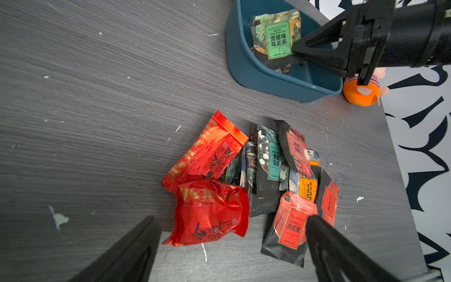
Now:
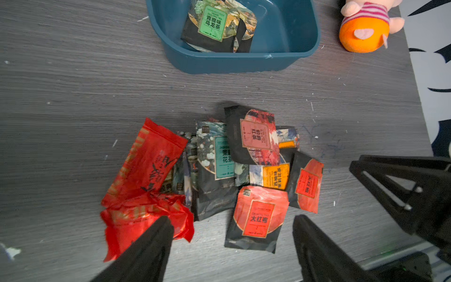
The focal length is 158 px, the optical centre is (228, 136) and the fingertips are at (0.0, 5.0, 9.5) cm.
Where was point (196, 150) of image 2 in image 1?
[255, 148]
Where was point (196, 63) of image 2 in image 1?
[260, 76]
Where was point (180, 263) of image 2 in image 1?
[221, 264]
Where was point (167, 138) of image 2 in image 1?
[231, 132]
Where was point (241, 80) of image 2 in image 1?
[278, 102]
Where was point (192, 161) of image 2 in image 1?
[251, 158]
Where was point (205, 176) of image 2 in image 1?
[261, 173]
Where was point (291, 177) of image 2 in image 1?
[319, 193]
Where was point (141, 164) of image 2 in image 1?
[206, 151]
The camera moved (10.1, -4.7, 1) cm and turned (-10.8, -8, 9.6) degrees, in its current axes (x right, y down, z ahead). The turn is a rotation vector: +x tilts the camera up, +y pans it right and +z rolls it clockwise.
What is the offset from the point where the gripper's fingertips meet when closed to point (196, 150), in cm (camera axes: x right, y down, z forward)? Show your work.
Same point in image 1: (255, 148)
Lens distortion: small
Corrected for the turn = (255, 148) rotated by (10.8, 8, -9.6) degrees = (278, 111)
Parallax in x = 278 - 196 = 82 px
Pixels from centre = 278 - 228 = 50 px
Depth = (focal length × move right - pixels from centre × move ahead) / parallax = (158 × 10.1 - 50 × 1) / 82 = (1595.8 - 50) / 82 = 1545.8 / 82 = 18.9 cm
Right of the camera ≈ -3.8 cm
Down from the camera ≈ 1.5 cm
From the fingertips = (right, down, depth) - fingertips = (-3.8, 1.5, 18.9) - (0.0, 5.0, 9.5) = (-3.8, -3.5, 9.4) cm
Between the fingers? no
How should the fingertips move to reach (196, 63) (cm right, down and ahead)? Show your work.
Same point in image 1: (260, 76)
Lens distortion: small
Corrected for the turn = (260, 76) rotated by (10.8, 8, -9.6) degrees = (273, 28)
Parallax in x = 273 - 196 = 77 px
Pixels from centre = 273 - 228 = 45 px
Depth = (focal length × move right - pixels from centre × move ahead) / parallax = (158 × 10.1 - 45 × 1) / 77 = (1595.8 - 45) / 77 = 1550.8 / 77 = 20.1 cm
Right of the camera ≈ -4.1 cm
Down from the camera ≈ -8.8 cm
From the fingertips = (right, down, depth) - fingertips = (-4.1, -8.8, 20.1) - (0.0, 5.0, 9.5) = (-4.1, -13.8, 10.6) cm
Between the fingers? no
